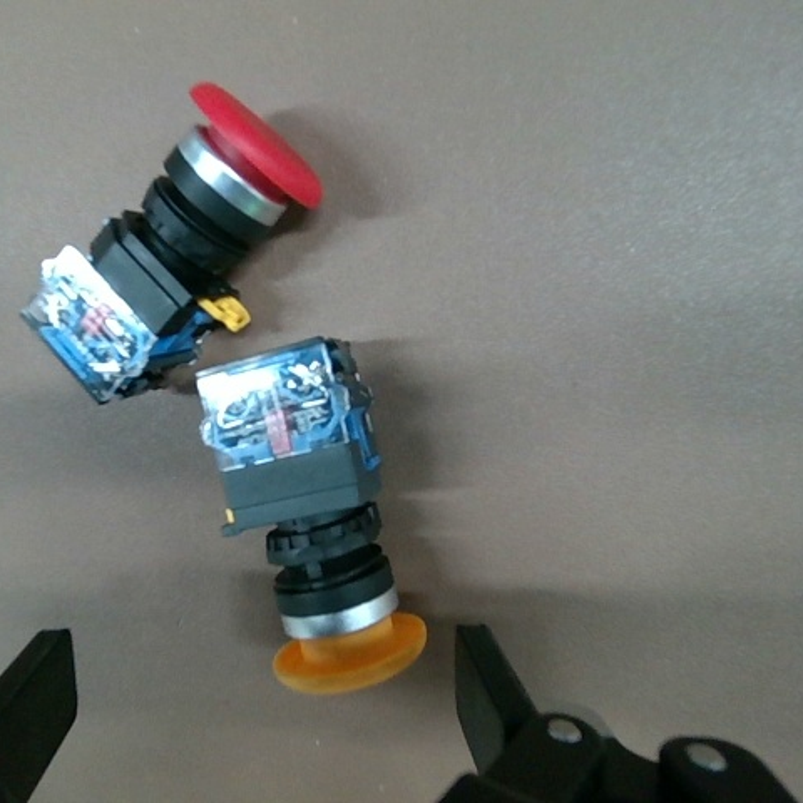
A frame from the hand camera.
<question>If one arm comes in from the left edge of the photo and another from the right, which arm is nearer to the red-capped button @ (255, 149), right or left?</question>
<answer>left</answer>
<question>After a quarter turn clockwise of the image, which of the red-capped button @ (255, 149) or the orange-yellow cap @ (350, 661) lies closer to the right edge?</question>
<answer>the red-capped button</answer>
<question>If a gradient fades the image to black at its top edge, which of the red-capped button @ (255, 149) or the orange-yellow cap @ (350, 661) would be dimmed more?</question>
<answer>the red-capped button</answer>
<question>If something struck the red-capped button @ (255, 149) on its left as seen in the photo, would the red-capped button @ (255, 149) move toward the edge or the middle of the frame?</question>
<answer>the middle</answer>
